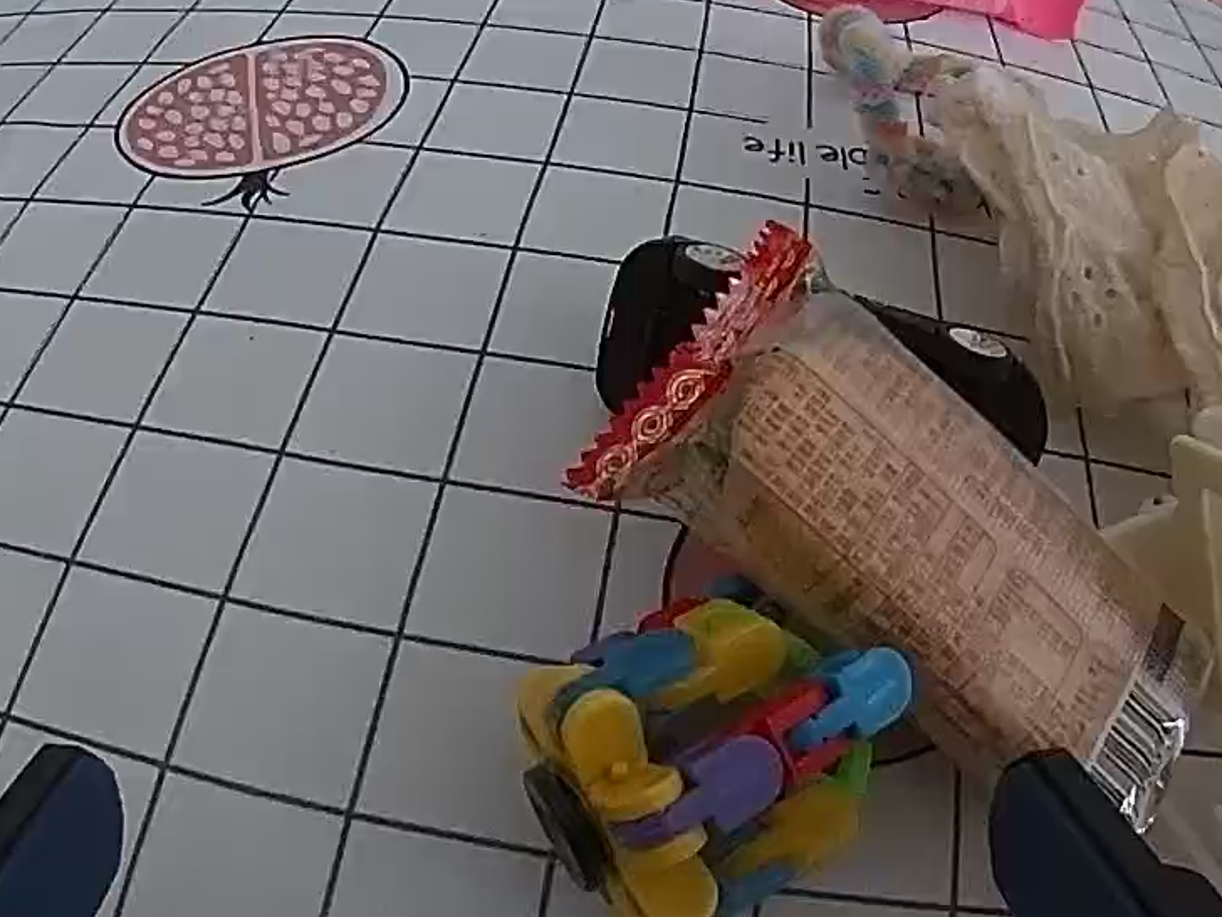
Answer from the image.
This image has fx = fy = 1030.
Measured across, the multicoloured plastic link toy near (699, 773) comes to 1.9 inches.
